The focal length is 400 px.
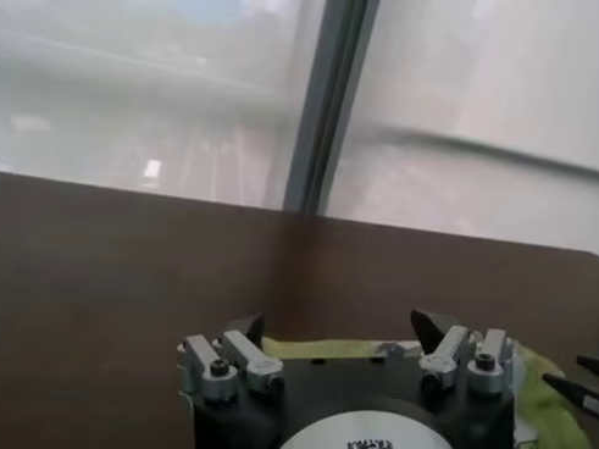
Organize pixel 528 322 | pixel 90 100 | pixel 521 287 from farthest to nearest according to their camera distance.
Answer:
pixel 90 100, pixel 521 287, pixel 528 322

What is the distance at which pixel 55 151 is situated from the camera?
2.552 ft

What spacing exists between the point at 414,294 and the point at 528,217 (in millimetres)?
634

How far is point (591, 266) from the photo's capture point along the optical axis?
0.78 meters

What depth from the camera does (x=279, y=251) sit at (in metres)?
0.59

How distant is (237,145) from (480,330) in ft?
1.85

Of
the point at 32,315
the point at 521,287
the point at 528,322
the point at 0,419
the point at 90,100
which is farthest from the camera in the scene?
the point at 90,100

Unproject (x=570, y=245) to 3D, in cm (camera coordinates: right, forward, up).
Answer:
(75.1, 106.0, -5.9)

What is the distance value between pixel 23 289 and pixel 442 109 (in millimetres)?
794

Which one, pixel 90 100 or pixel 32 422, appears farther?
pixel 90 100

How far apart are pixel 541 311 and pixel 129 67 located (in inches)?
31.66

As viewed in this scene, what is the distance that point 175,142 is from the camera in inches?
31.65

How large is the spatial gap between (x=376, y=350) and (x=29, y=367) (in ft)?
1.05

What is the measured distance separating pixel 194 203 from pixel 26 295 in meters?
0.29

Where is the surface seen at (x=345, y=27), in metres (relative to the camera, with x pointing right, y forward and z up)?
(0.088, 0.748, 0.369)

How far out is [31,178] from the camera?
62.7 cm

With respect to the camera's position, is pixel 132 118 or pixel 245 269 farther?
pixel 132 118

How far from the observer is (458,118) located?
2.835ft

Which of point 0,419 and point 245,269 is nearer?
point 0,419

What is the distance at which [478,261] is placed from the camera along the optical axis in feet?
2.27

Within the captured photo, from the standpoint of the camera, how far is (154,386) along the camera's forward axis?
351 millimetres

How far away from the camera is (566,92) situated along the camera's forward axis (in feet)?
2.83

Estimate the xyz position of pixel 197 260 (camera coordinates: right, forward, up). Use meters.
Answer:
(-0.131, 0.527, -0.046)
